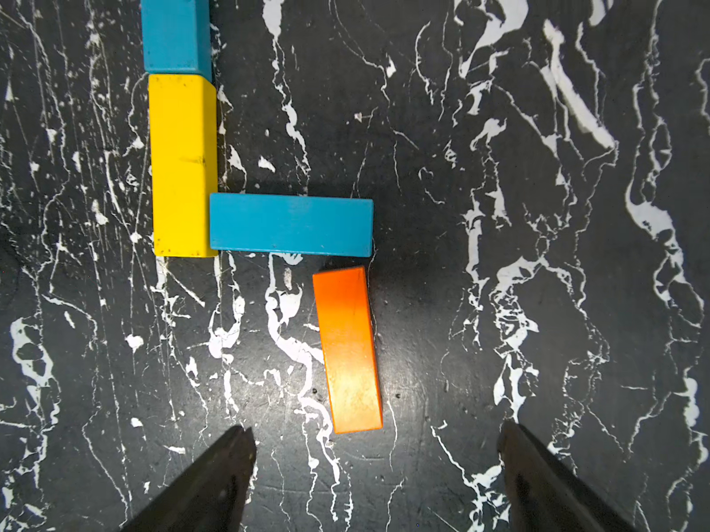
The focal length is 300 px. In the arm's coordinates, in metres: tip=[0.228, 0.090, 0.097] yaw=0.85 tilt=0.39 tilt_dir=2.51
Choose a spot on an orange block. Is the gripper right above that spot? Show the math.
Orange block: pixel (347, 350)
Going straight down, the gripper lands at: (385, 346)
Offset right in the image ~ -0.022 m
Offset up in the image ~ 0.002 m
Image right, in the arm's axes = (cos(yaw), sin(yaw)) = (cos(0.85), sin(0.85)) = (0.660, 0.751)
Image up, in the arm's axes = (-sin(yaw), cos(yaw)) = (-0.751, 0.660)
Move = offset right * image right + offset up * image up = -0.022 * (0.660, 0.751) + 0.002 * (-0.751, 0.660) = (-0.016, -0.015) m
New position = tip + move = (0.228, 0.090) + (-0.016, -0.015) = (0.212, 0.075) m
Distance to move = sqrt((-0.016)**2 + (-0.015)**2) = 0.022 m
Lined up (within 0.02 m)? 0.022 >= 0.02, so no
